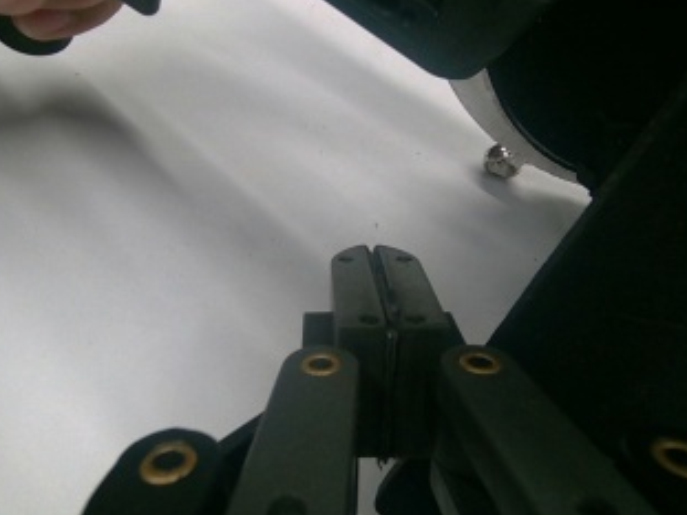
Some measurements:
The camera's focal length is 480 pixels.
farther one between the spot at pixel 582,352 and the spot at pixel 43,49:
the spot at pixel 43,49
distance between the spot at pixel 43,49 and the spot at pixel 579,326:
17 cm
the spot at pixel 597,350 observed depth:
8 cm
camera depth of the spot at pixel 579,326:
8 cm
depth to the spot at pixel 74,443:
11 cm
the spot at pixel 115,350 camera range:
12 cm
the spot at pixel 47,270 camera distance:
13 cm
